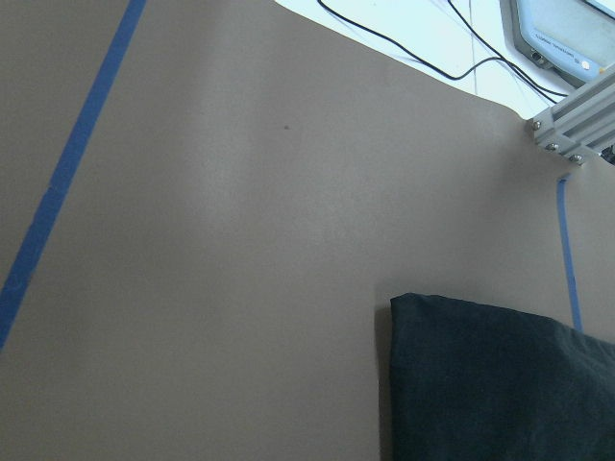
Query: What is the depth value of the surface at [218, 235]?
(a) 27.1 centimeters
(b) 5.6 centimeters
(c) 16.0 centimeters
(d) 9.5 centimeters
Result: a
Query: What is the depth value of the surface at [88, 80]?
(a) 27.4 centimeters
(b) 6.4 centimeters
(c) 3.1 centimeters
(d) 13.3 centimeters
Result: a
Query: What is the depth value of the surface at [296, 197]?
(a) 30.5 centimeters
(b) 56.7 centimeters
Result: a
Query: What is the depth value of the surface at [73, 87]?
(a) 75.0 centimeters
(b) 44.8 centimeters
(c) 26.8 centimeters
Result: c
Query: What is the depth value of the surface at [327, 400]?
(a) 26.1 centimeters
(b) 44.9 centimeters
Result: a
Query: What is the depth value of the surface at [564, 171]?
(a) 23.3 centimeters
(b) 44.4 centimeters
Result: b
